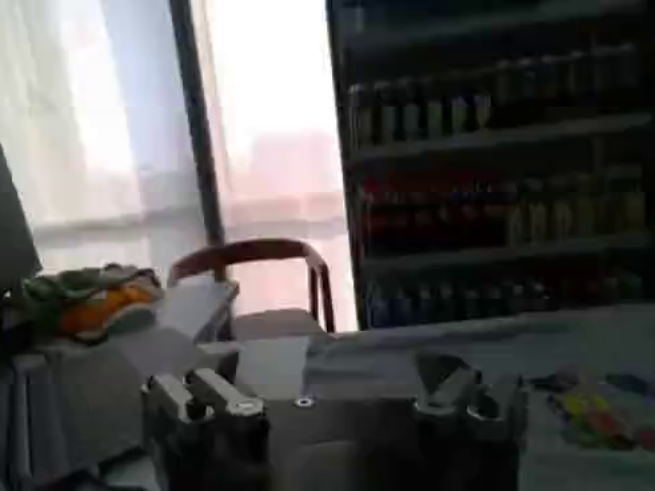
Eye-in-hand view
For this image, determine the depth of point (594,306). Use feet.
Answer: 4.7 feet
What's the distance to point (415,90) from the camera position in feet?
Answer: 4.6 feet
Estimate the camera's range to point (47,288). Use feet.
Answer: 2.9 feet
Compute the depth of point (644,326) in camera coordinates. Use feet.
Answer: 2.1 feet
Depth reading at point (18,428) in feet?
Answer: 1.6 feet
Point (462,71): more than 1.9 feet from the lens or not?
Answer: Yes
Measure how far point (594,306) and point (18,428) are from each other. Use feet.
Answer: 5.1 feet
Estimate how far point (562,32) lies from point (462,71) in the physical scene. Use feet.
Answer: 1.1 feet
